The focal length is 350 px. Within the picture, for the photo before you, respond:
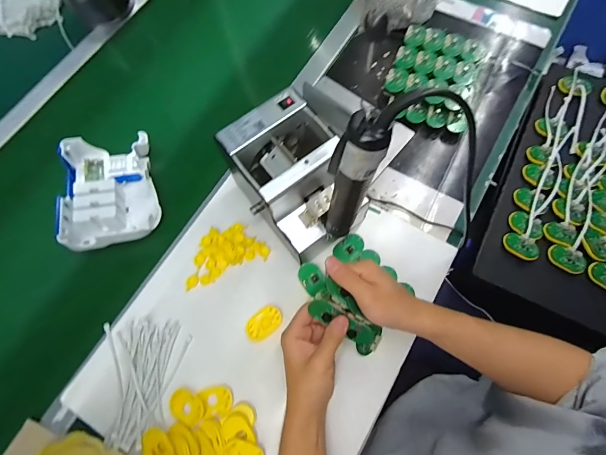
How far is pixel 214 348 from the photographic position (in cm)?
49.5

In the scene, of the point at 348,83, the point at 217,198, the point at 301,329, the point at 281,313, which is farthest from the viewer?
the point at 348,83

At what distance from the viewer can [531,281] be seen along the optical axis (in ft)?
1.829

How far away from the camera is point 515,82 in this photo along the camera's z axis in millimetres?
620

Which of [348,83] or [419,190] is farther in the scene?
[348,83]

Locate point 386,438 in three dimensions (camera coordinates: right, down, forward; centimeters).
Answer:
(11.5, 29.1, 47.8)

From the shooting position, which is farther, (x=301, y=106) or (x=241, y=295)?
(x=241, y=295)

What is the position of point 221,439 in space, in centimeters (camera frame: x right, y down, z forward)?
(-10.2, 26.8, 43.8)

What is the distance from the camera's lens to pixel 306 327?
0.425 m

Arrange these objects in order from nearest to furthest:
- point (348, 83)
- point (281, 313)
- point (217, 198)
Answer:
point (281, 313) < point (217, 198) < point (348, 83)

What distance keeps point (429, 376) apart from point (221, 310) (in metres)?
0.350

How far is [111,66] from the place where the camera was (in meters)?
0.822

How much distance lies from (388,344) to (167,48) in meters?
0.907

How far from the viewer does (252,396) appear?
470mm

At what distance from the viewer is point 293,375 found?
1.354ft

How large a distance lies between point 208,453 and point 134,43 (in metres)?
0.883

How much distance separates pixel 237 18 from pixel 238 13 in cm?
1.6

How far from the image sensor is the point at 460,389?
532 millimetres

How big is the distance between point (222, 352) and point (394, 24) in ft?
2.133

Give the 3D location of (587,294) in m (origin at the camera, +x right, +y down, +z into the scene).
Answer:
(0.443, 0.104, 0.540)

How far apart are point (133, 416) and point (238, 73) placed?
3.274 ft

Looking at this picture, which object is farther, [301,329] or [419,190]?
[419,190]

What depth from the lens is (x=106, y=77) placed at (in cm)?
81.9
